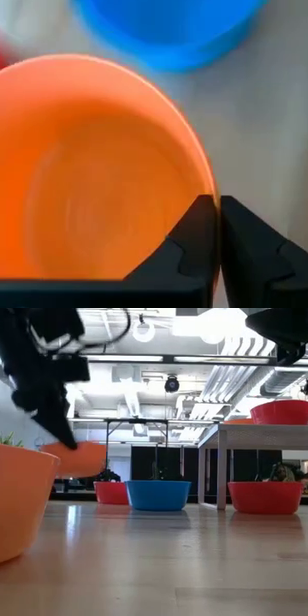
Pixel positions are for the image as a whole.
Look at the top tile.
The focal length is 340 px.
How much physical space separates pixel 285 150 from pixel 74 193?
4.49 inches

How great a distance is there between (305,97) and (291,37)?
0.04 metres

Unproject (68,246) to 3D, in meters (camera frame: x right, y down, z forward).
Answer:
(-0.036, 0.039, 0.146)

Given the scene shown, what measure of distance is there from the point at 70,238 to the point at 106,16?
13.6 cm

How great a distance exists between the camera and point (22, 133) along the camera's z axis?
139 millimetres

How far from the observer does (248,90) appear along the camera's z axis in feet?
0.64

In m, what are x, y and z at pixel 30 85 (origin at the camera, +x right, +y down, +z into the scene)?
(-0.044, -0.025, 0.125)

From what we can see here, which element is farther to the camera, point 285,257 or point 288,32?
point 288,32

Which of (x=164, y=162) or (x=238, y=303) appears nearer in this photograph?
(x=238, y=303)

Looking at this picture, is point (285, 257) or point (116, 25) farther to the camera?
point (116, 25)

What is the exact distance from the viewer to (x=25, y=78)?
123 millimetres

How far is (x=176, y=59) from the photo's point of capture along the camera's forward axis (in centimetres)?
18.3

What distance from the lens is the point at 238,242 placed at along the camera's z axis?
2.98 inches

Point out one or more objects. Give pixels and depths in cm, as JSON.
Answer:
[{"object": "orange mini bowl", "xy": [59, 190], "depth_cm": 14.8}]

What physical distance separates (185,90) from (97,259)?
0.11 metres

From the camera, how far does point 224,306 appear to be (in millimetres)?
174

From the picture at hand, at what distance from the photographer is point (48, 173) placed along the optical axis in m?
0.15

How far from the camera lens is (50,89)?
5.00 inches
